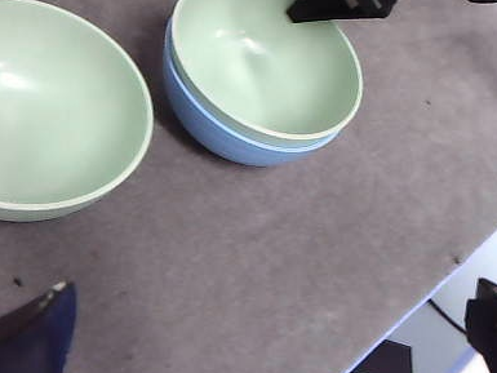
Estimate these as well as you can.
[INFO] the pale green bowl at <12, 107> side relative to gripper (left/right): left
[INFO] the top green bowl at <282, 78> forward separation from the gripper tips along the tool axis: 0.34 metres
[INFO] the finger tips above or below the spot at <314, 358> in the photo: above
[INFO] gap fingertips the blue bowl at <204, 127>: 0.25 metres
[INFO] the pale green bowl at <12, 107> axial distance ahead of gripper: 0.24 metres
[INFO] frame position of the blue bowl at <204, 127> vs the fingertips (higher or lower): higher
